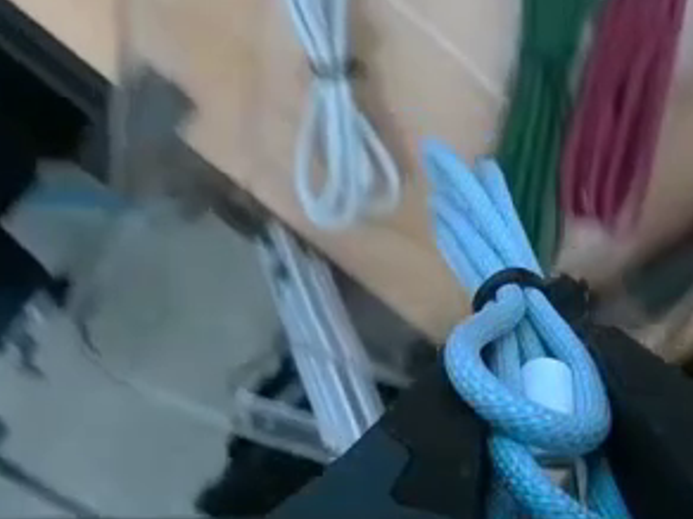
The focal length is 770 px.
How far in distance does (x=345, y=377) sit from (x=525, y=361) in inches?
8.79

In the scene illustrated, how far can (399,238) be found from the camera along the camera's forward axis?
32.4 centimetres

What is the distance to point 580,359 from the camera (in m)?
0.092

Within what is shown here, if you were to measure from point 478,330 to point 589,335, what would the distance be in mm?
16

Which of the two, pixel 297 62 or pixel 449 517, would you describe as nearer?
pixel 449 517

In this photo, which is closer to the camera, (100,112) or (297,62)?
(297,62)

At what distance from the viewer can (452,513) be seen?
0.060 meters

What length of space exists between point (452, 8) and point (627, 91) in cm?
6.7

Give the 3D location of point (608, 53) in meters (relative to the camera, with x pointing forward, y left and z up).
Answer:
(0.233, -0.084, 0.066)

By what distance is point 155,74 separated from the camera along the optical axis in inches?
12.02

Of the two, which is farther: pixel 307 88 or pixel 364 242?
pixel 364 242

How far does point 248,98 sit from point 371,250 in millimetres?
81

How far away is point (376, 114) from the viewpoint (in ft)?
0.957

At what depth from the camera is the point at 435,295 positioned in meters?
0.337

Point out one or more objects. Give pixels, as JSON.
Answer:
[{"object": "white cable", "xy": [319, 43]}, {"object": "pale blue cable", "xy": [511, 306]}, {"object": "green cable", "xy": [551, 8]}]

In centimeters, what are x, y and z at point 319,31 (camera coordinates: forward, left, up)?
(25.4, 0.8, 7.5)

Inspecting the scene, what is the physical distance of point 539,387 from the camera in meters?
0.089

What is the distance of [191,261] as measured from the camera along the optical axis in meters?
0.359
